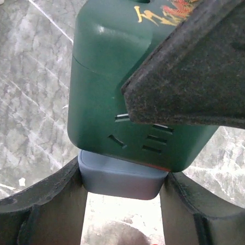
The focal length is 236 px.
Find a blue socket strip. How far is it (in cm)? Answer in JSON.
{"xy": [121, 183], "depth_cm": 11.7}
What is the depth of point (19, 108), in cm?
23.5
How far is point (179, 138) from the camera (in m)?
0.088
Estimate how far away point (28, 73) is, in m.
0.239
